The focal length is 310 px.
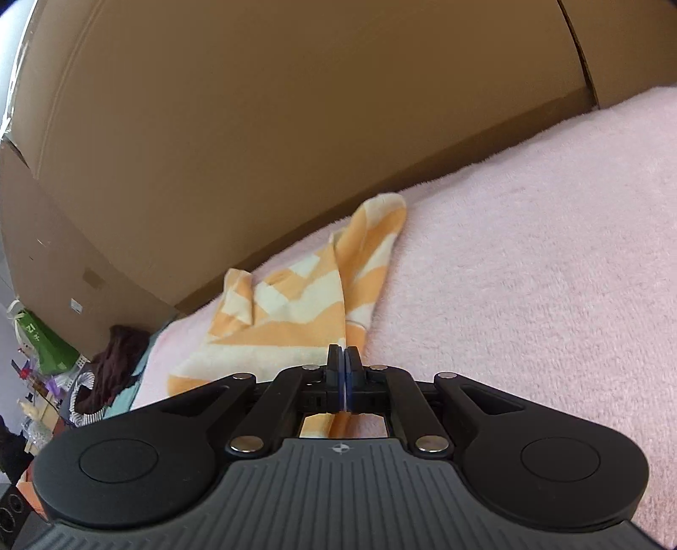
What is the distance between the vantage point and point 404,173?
24.1cm

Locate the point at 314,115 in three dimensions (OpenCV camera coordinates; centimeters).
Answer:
(-2.1, -12.3, 21.2)

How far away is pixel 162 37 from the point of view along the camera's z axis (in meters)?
0.164

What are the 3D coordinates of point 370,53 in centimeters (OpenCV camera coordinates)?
(1.9, -15.4, 17.2)

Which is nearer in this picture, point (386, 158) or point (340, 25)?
point (340, 25)

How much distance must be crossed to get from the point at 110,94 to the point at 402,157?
11.26 inches

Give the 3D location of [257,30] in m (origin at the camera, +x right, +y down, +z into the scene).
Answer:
(-0.060, -0.175, 0.163)

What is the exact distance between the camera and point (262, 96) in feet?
0.667

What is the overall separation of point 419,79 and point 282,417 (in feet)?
0.718

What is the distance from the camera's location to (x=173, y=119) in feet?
0.730

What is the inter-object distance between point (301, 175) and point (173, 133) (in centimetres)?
12.8

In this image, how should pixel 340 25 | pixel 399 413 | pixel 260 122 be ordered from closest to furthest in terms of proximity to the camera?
pixel 399 413, pixel 340 25, pixel 260 122

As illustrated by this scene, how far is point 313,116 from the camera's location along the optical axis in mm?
212

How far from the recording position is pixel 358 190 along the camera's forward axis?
0.260 metres

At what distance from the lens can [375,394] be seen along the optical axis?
0.091 meters

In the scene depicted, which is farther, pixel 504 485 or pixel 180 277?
pixel 180 277

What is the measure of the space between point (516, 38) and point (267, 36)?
17.4 cm

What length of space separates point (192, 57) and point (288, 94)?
8.9 centimetres

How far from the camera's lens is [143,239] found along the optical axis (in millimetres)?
347

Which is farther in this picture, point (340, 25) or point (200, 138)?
point (200, 138)

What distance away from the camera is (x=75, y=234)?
372 millimetres

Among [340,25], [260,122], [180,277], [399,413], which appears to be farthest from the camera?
[180,277]
